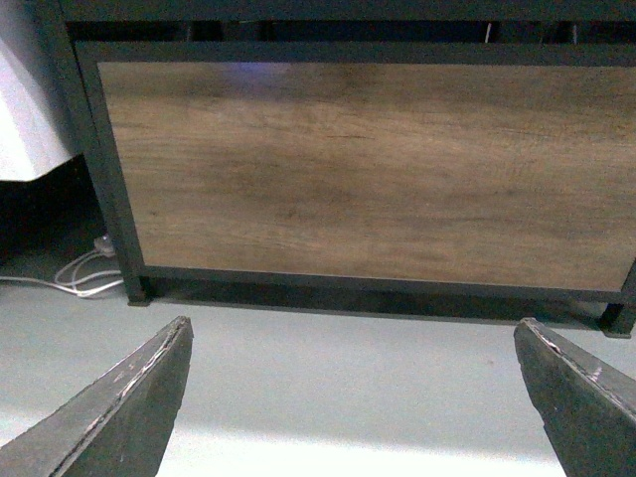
Depth-wise, which is further back, the spot at (x=306, y=78) or the spot at (x=473, y=263)?

the spot at (x=473, y=263)

Depth-wise, which is further back, the spot at (x=240, y=223) or the spot at (x=449, y=117)?

the spot at (x=240, y=223)

Camera distance of the wood panel near (x=358, y=169), in m? Roughly is fine.

0.64 m

Along the viewing direction, how far away is the spot at (x=370, y=175), in m? Roughly is fine.

0.65 m

